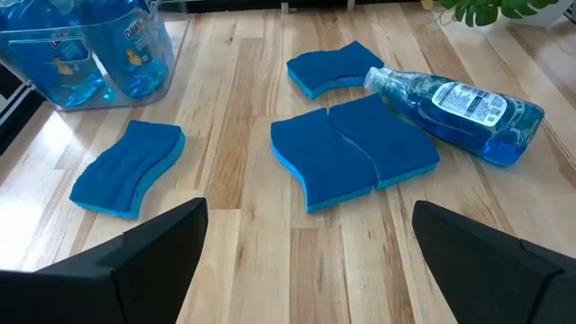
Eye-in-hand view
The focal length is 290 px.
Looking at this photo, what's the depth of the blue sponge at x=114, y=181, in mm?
roughly 272 millimeters
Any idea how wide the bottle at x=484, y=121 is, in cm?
roughly 5.8 centimeters
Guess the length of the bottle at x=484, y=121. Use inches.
roughly 6.4 inches
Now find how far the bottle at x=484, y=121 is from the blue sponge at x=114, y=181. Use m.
roughly 0.343 meters
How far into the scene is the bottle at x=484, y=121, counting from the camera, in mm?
roughly 257 millimeters
